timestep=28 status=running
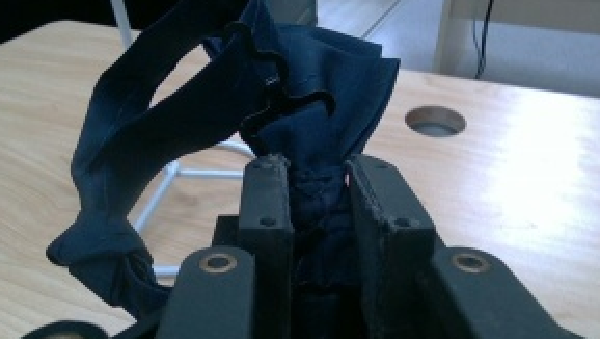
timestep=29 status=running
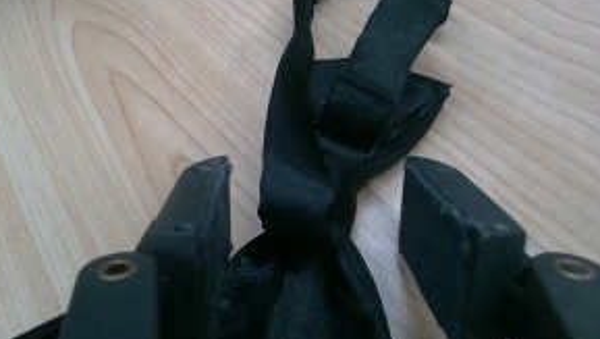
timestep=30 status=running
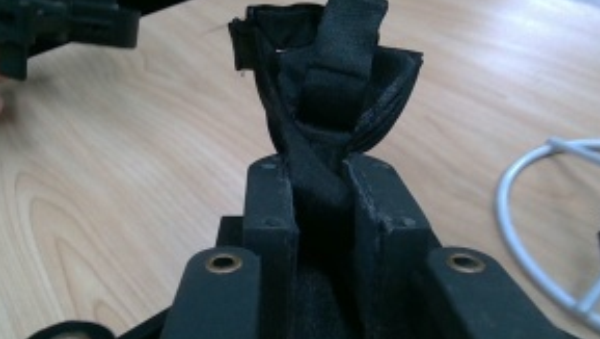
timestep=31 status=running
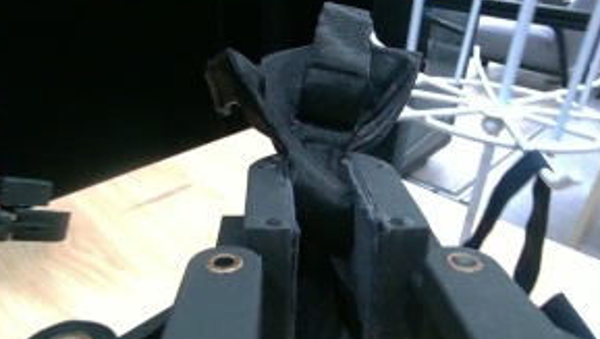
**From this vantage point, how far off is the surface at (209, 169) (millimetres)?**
roughly 563 mm

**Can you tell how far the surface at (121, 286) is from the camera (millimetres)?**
roughly 374 mm

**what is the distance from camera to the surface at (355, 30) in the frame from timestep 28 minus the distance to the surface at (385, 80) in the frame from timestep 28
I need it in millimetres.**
roughly 2024 mm

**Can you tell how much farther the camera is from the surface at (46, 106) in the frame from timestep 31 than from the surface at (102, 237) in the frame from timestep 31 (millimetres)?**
roughly 580 mm

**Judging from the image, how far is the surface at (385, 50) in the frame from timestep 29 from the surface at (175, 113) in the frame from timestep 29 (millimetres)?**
roughly 71 mm

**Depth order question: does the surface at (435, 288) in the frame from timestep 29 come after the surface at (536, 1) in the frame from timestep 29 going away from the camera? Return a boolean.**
false

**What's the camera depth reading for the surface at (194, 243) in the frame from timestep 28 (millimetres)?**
roughly 282 mm

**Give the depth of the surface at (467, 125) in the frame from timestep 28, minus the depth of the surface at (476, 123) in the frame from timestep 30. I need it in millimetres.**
79 mm

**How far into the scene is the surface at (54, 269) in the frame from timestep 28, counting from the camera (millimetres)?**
roughly 270 mm

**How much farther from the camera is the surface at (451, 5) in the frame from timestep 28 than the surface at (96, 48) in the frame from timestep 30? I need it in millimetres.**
996 mm

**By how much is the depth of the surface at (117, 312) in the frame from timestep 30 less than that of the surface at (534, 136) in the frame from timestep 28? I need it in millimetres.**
158 mm

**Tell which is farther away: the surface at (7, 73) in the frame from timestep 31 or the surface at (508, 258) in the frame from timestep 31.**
the surface at (7, 73) in the frame from timestep 31

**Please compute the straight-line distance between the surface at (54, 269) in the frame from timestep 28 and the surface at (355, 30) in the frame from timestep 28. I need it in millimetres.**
roughly 2057 mm

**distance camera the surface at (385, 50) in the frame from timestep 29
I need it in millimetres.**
roughly 110 mm

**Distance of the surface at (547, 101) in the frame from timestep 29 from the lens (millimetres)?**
roughly 130 mm

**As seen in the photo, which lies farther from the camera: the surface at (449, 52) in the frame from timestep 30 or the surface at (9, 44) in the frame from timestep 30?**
the surface at (449, 52) in the frame from timestep 30

